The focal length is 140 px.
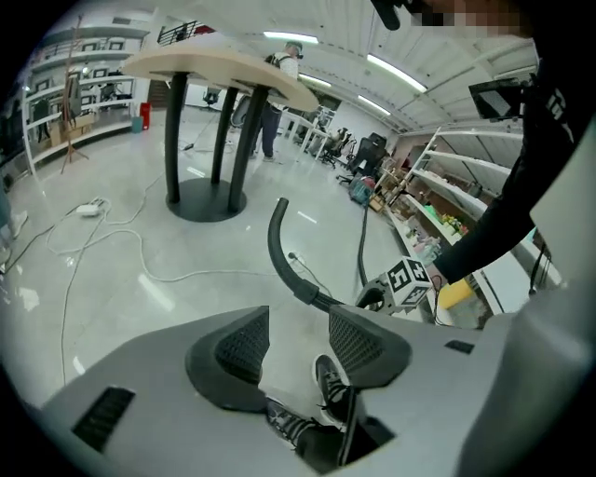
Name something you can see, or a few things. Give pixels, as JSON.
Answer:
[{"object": "shoe", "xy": [334, 386]}]

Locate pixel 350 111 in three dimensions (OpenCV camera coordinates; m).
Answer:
(2.246, -5.541, 4.727)

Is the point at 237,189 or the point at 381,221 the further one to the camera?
the point at 381,221

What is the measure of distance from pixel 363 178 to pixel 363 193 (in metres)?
0.262

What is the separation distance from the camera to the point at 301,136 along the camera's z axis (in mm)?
4812

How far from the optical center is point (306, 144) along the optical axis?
4.554 metres

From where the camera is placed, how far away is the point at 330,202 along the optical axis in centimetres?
176.3

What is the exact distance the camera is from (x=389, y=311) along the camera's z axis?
0.270 metres

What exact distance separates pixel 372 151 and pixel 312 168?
1.244 meters

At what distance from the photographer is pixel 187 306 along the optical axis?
1.405ft

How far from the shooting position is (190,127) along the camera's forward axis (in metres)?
2.123

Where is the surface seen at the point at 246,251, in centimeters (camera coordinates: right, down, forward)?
(-28.9, 7.4, 73.6)

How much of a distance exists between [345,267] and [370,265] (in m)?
0.351

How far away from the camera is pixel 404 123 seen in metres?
3.666

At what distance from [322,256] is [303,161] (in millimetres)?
2718

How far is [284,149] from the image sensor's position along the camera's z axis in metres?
3.268

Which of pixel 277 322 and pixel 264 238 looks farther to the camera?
pixel 264 238
